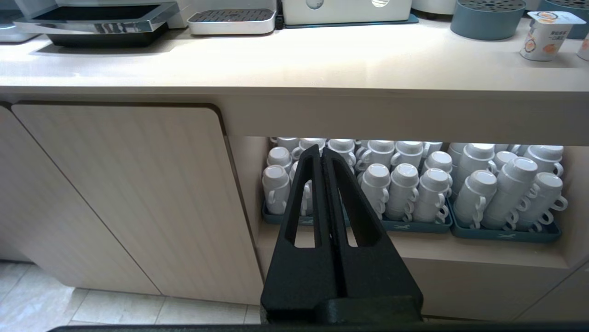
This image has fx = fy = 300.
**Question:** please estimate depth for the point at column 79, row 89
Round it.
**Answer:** Roughly 51 centimetres

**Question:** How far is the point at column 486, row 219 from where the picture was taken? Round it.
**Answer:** Roughly 81 centimetres

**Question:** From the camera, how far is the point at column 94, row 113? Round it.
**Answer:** Roughly 54 centimetres

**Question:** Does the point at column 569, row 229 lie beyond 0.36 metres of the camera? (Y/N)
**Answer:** Y

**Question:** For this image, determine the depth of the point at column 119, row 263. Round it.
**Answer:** Roughly 97 centimetres

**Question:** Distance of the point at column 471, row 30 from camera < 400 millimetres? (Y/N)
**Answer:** N

